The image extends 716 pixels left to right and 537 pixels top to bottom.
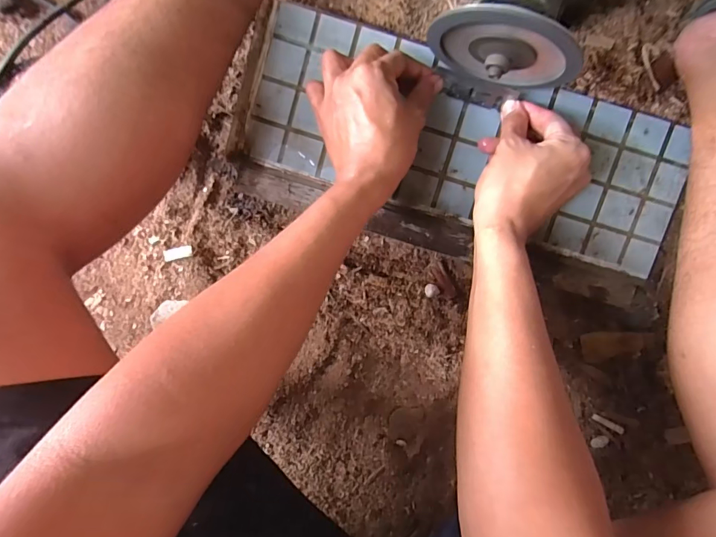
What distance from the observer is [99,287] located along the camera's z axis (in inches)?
19.31

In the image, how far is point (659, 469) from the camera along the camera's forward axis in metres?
0.486

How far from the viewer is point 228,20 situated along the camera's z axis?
373mm

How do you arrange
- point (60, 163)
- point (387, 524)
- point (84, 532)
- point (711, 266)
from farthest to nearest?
point (387, 524) → point (711, 266) → point (60, 163) → point (84, 532)

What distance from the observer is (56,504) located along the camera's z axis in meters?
0.188

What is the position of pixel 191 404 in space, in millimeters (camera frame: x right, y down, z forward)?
(-91, 75, 232)

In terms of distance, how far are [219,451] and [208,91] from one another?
29.7cm

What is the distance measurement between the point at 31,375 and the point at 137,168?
6.38 inches

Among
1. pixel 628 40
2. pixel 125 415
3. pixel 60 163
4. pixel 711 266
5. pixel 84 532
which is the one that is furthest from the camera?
pixel 628 40

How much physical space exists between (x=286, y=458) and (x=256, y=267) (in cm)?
31.5

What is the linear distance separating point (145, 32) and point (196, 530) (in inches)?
14.88

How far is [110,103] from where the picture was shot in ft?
1.021

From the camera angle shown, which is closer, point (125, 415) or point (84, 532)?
point (84, 532)

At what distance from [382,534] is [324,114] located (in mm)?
492

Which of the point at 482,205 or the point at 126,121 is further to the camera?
the point at 482,205

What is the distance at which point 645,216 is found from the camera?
420 millimetres

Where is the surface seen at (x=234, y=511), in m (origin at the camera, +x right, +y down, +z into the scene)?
(-0.101, 0.200, 0.344)

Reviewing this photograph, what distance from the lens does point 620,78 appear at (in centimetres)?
41.7

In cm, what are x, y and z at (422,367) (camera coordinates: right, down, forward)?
(7.8, 11.8, 49.1)

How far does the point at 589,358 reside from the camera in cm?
45.3

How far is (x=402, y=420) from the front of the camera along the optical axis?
0.496 meters

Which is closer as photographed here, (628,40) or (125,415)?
(125,415)

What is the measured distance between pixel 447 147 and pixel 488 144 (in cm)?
4.1
